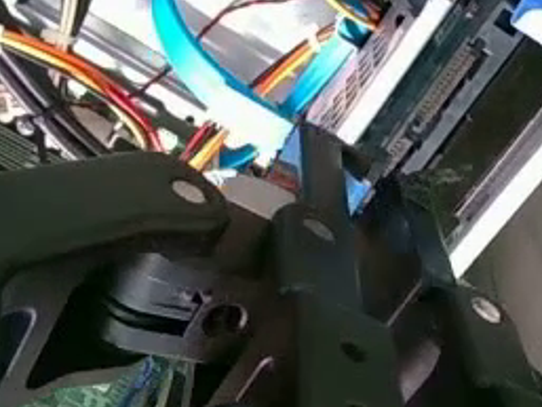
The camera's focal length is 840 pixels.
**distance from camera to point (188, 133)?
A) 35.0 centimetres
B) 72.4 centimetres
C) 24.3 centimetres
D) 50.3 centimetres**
A

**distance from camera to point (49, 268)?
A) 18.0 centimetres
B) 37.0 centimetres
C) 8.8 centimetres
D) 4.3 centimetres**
C

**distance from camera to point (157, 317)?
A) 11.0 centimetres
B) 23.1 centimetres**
A

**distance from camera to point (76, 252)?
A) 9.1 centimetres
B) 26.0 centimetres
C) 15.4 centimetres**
A

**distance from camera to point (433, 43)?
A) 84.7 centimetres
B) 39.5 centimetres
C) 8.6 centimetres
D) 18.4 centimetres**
D

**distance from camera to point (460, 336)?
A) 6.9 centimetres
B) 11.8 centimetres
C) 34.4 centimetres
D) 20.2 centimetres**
B

